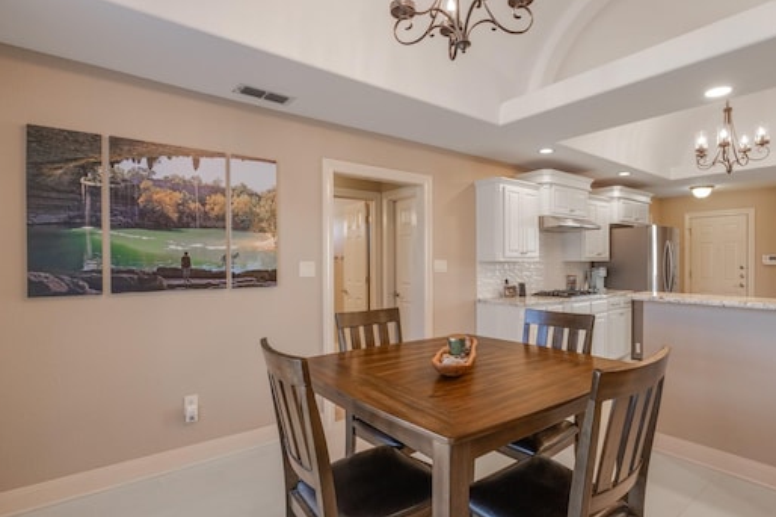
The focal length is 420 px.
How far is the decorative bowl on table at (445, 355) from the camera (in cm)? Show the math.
Edges: (432, 357), (476, 356)
True size ≈ 17.4 cm
Size in pixels = √((476 − 432)² + (357 − 356)²) = 44 px
Distance = focal length × true size / size in pixels = 420 × 17.4 / 44 = 166.1 cm
